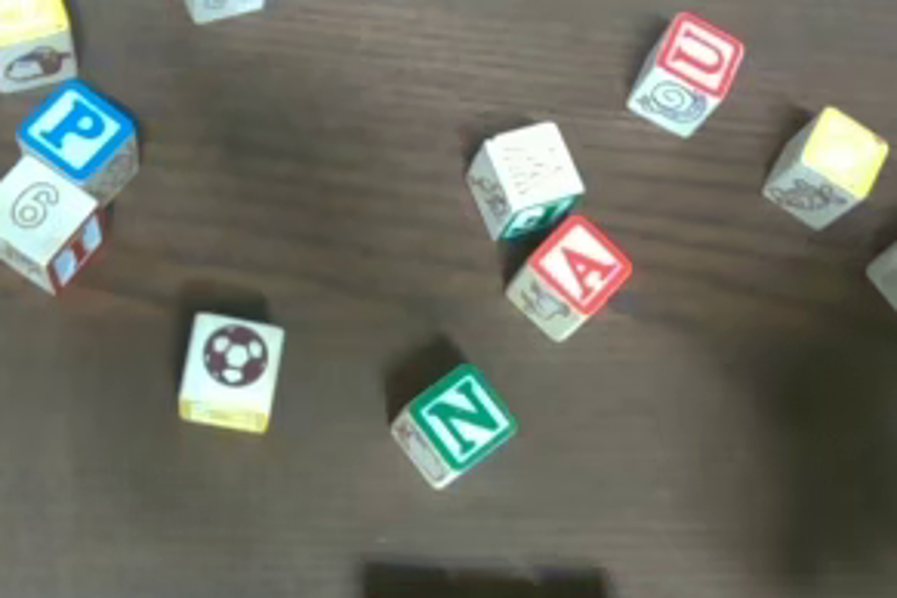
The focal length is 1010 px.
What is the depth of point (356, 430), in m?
0.362
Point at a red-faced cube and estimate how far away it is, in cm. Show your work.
Location: (577, 269)
Edge pixels: (530, 317), (608, 239)
Size in pixels = sqrt((608 - 530)**2 + (317 - 239)**2) = 110 px
Real size ~ 4.0 cm
Depth = focal length * real size / size in pixels = 1010 * 4.0 / 110 = 36.7 cm
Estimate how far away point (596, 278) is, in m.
0.357
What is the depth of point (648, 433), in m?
0.380
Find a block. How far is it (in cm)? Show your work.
Location: (232, 359)
Edge pixels: (220, 427), (240, 320)
Size in pixels = sqrt((240 - 220)**2 + (427 - 320)**2) = 109 px
Real size ~ 3.6 cm
Depth = focal length * real size / size in pixels = 1010 * 3.6 / 109 = 33.4 cm
